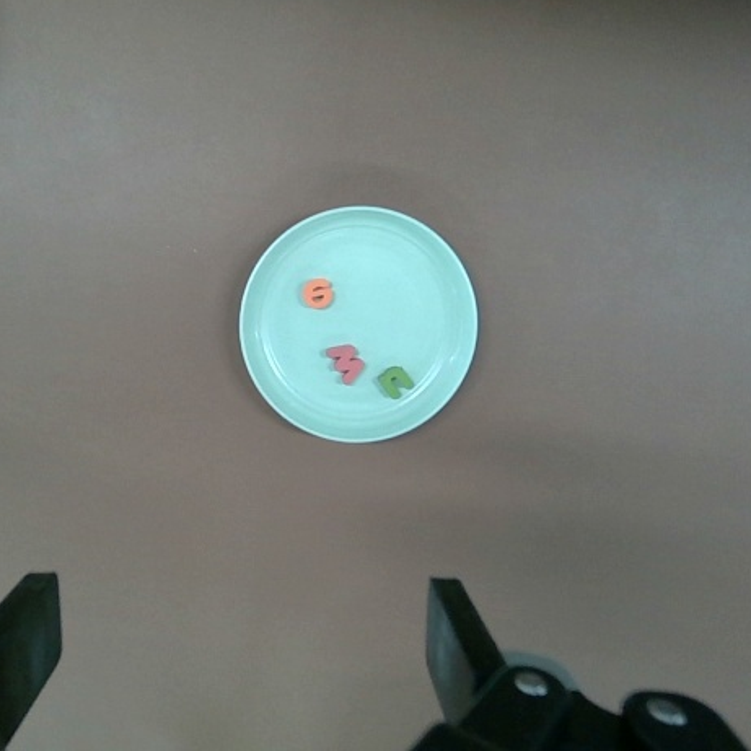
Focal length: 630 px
Which direction along the image's vertical axis must the gripper shift to point at the pale mint-green plate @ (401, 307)?
=> Up
What lateral correction lines the TCP up with the pale mint-green plate? Roughly is fine.
=> 109 mm right
Along the direction of approach, how far does the pale mint-green plate lie ahead of the tips? Roughly is fine.
=> About 387 mm
